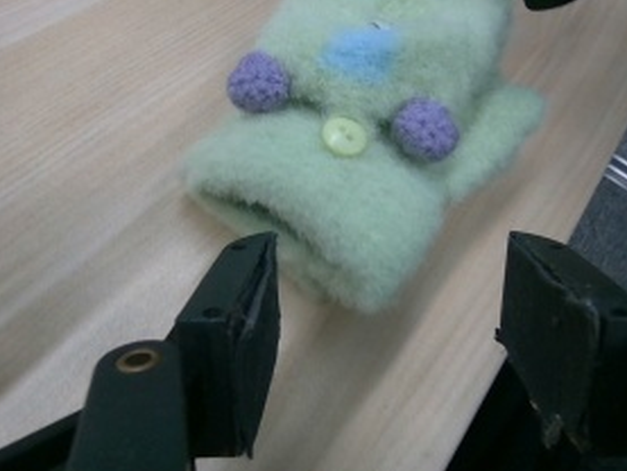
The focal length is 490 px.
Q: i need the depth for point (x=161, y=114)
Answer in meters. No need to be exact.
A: 0.17 meters
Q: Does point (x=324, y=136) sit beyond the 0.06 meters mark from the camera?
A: yes
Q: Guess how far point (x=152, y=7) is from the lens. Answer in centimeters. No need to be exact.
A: 19 centimeters
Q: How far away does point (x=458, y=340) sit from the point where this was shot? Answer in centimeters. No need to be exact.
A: 14 centimeters
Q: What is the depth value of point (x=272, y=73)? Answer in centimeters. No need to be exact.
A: 13 centimeters
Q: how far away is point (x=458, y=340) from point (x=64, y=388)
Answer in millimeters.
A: 105 millimeters
